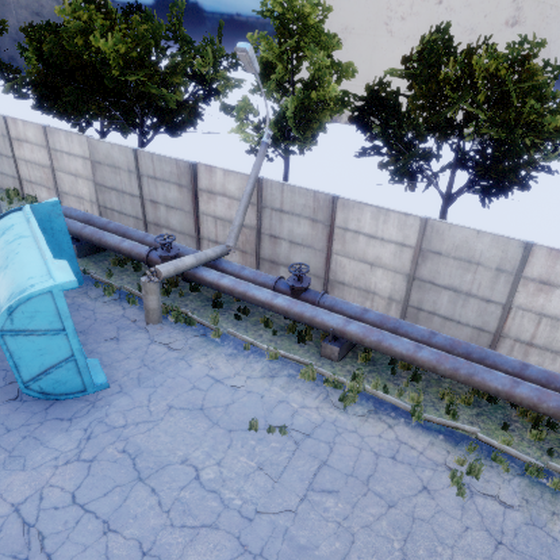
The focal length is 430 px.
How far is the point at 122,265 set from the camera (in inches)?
669

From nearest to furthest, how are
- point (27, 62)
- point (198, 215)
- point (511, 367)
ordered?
point (511, 367) < point (198, 215) < point (27, 62)

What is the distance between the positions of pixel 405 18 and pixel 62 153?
65.3 m

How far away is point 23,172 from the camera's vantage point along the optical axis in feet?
76.5

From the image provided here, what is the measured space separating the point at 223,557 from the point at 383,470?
11.7 ft

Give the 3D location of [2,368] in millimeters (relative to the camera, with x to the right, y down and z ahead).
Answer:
(-6640, 2236, 11112)

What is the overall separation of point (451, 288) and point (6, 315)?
10902 mm

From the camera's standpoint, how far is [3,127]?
2296 cm

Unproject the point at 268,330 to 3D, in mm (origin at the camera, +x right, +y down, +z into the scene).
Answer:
(-287, 1630, 13356)

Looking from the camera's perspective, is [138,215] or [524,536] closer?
[524,536]

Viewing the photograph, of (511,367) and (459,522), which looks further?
(511,367)

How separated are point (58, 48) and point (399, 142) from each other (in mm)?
14336

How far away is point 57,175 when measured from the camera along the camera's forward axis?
71.5 ft

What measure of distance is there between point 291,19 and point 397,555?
68.6 ft

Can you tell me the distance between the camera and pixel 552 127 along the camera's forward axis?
13893 mm

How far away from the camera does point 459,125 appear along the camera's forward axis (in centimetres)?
1418

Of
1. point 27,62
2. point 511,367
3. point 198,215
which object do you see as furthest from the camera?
point 27,62

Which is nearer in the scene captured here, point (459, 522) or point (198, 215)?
point (459, 522)

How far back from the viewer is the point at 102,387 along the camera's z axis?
1044 cm

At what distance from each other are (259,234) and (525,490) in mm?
11455

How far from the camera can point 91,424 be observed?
9449 millimetres

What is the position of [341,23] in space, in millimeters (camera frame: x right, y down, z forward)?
(10462, -40369, 74064)

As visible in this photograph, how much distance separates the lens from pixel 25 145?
22447mm
